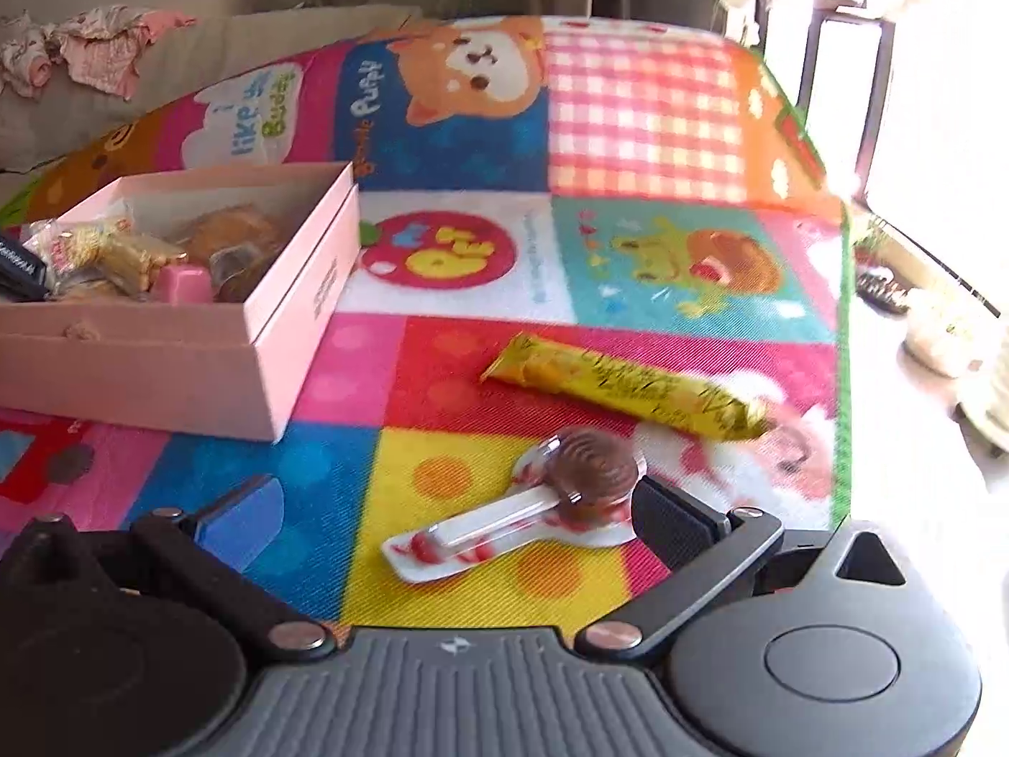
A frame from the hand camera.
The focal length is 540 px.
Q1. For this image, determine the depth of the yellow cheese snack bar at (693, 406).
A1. The yellow cheese snack bar at (693, 406) sits 23 centimetres from the camera.

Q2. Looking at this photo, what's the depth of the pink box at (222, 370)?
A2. From the viewpoint of this photo, the pink box at (222, 370) is 20 centimetres away.

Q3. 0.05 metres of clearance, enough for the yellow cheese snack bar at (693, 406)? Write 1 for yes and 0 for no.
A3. 1

